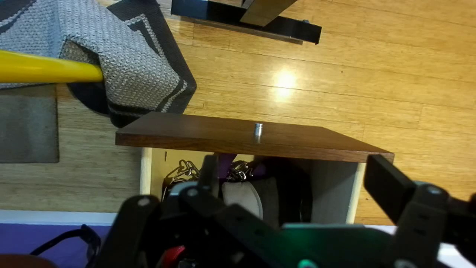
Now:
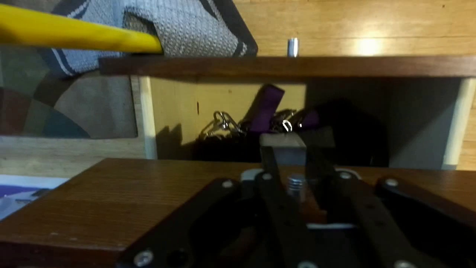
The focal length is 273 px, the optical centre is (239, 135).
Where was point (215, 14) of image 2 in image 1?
[158, 51]
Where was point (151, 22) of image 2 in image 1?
[96, 54]
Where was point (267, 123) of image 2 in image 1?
[225, 172]
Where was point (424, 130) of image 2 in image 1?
[336, 186]
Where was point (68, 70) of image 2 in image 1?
out of view
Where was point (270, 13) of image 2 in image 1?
[210, 56]
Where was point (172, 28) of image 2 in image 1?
[117, 61]
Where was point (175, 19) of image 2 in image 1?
[121, 53]
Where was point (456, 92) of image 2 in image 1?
[356, 168]
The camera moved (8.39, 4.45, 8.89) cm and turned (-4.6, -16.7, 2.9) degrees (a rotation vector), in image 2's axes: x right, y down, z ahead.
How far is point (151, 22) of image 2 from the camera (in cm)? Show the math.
Match in image 1: (96, 54)
Lens distortion: small
Without the rotation = (96, 54) rotated by (4.6, 16.7, -2.9) degrees = (180, 44)
Shift in x = 180 − 151 = 29 px
Pixels from centre = 180 − 239 = -59 px
Depth = (focal length × move right − pixels from centre × move ahead) ÷ shift = (273 × 8.39 − (-59) × 8.89) ÷ 29 = (2290.47 − (-524.51)) ÷ 29 = 2814.98 ÷ 29 = 97.1 cm
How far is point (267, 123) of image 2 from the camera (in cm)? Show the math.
Match in image 1: (225, 172)
Lens distortion: small
Without the rotation = (225, 172) rotated by (4.6, 16.7, -2.9) degrees = (307, 149)
Shift in x = 307 − 267 = 40 px
Pixels from centre = 307 − 239 = 68 px
Depth = (focal length × move right − pixels from centre × move ahead) ÷ shift = (273 × 8.39 − 68 × 8.89) ÷ 40 = (2290.47 − 604.52) ÷ 40 = 1685.95 ÷ 40 = 42.1 cm
